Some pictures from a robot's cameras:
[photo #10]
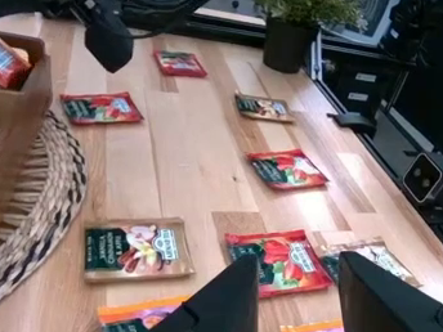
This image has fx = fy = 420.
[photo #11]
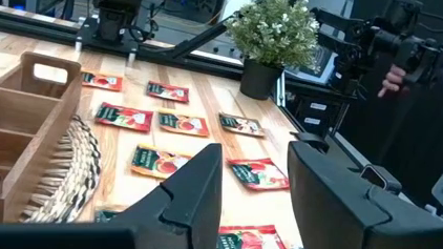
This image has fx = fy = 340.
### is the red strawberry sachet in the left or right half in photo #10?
Right.

